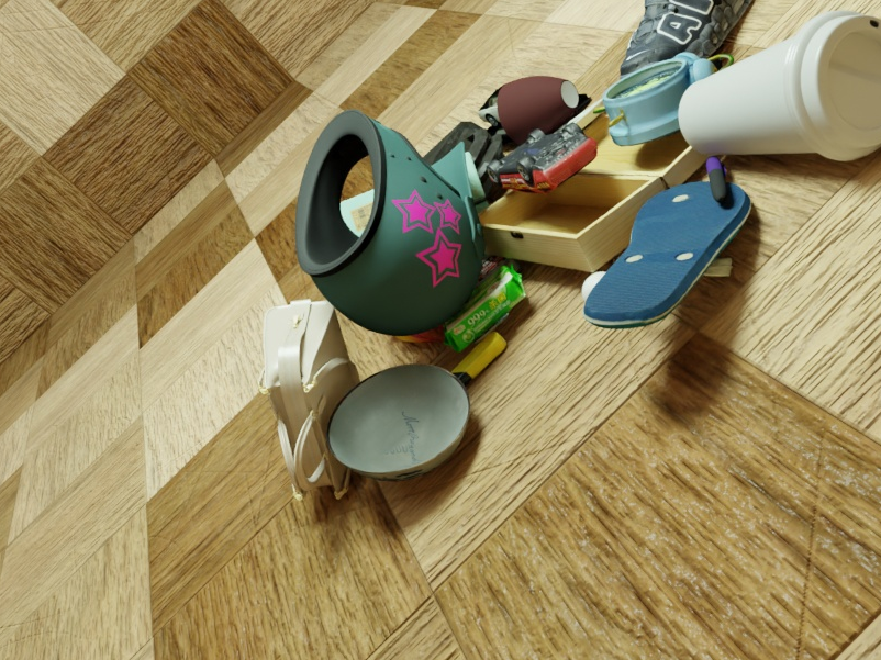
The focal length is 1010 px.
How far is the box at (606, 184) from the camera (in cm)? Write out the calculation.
Opposite edges: (518, 260), (672, 134)
True size across the line of sight ≈ 22.9 cm
Size in pixels = sqrt((672 - 518)^2 + (260 - 134)^2) = 199 px
Depth = focal length * true size / size in pixels = 1010 * 22.9 / 199 = 116.2 cm
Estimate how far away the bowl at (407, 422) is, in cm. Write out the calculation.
Opposite edges: (329, 422), (469, 422)
True size across the line of sight ≈ 14.4 cm
Size in pixels = 469 - 329 = 140 px
Depth = focal length * true size / size in pixels = 1010 * 14.4 / 140 = 103.9 cm
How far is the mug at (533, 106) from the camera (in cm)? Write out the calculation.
Opposite edges: (498, 120), (577, 90)
True size across the line of sight ≈ 11.1 cm
Size in pixels = sqrt((577 - 498)^2 + (120 - 90)^2) = 85 px
Depth = focal length * true size / size in pixels = 1010 * 11.1 / 85 = 131.9 cm
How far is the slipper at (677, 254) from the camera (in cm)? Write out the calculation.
Opposite edges: (731, 183), (610, 327)
True size across the line of sight ≈ 17.4 cm
Size in pixels = sqrt((731 - 610)^2 + (327 - 183)^2) = 188 px
Depth = focal length * true size / size in pixels = 1010 * 17.4 / 188 = 93.5 cm
